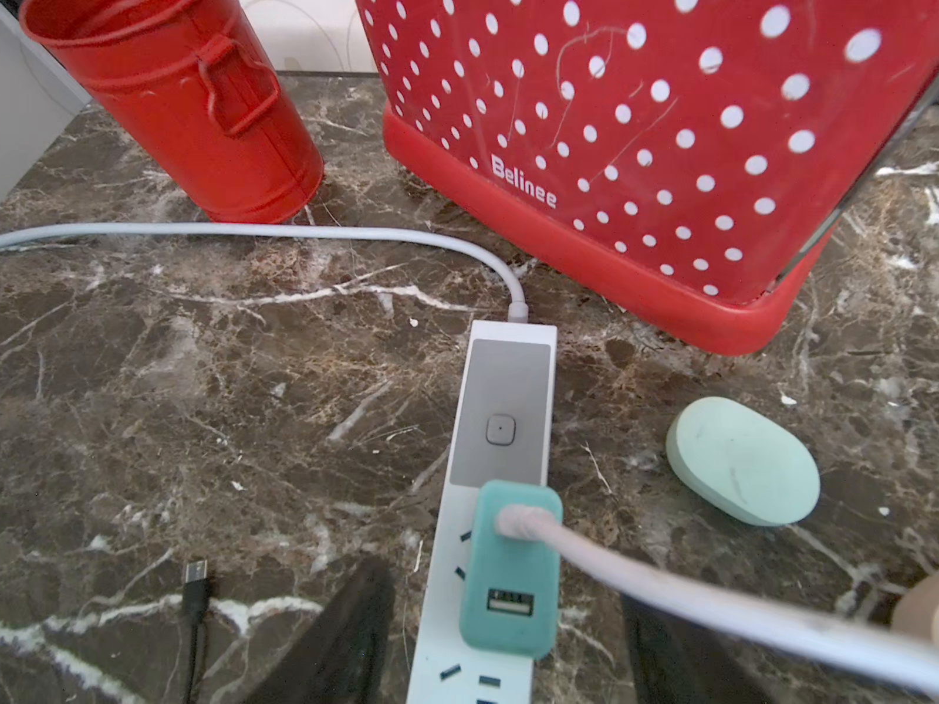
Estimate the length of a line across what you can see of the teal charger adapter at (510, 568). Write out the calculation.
True size ≈ 2.6 cm
Edge pixels: (469, 562), (558, 575)
Size in the image = √((558 - 469)² + (575 - 562)²) = 90 px
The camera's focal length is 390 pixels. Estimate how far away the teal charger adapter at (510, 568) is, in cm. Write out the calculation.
Depth = focal length · true size / size in the image = 390 · 2.6 / 90 = 11.3 cm
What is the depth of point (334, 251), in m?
0.27
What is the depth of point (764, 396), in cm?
20.5
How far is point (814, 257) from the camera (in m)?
0.20
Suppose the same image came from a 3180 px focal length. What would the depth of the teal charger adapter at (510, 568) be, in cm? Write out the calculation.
Depth = focal length · true size / size in the image = 3180 · 2.6 / 90 = 91.9 cm
